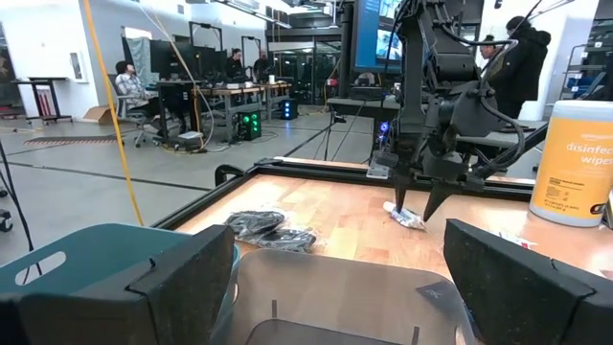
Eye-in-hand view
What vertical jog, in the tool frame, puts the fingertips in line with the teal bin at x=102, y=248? Down 14.7 cm.
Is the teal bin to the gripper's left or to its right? Left.
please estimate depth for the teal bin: About 35.9 cm.
